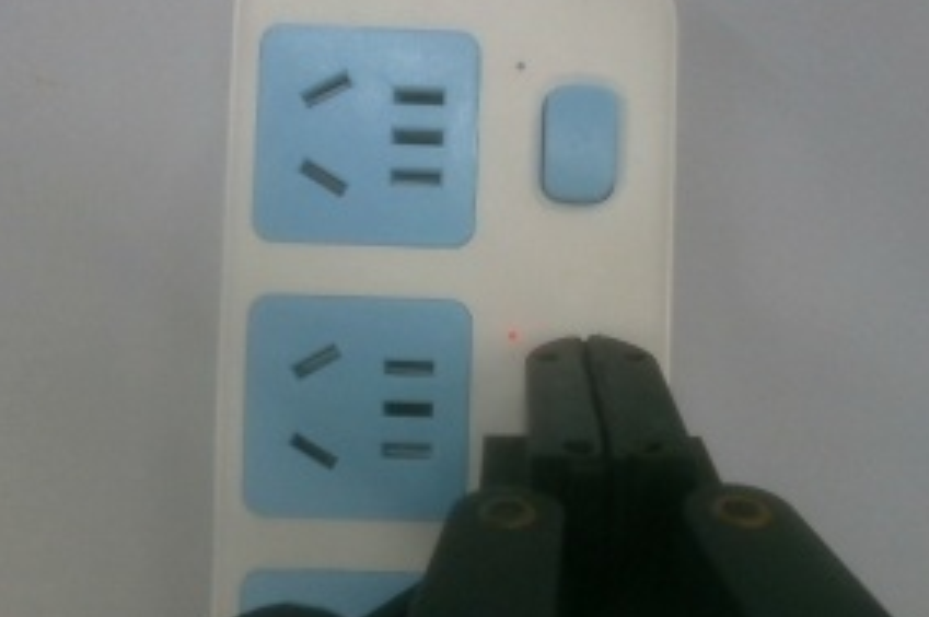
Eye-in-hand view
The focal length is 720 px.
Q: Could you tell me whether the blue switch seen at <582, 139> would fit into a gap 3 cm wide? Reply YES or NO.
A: YES
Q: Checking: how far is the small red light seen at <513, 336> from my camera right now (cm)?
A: 11 cm
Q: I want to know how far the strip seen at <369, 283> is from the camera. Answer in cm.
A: 11 cm
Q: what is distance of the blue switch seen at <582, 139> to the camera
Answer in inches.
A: 4 in
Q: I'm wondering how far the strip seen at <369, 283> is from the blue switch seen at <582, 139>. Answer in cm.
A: 4 cm
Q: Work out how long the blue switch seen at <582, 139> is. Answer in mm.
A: 19 mm
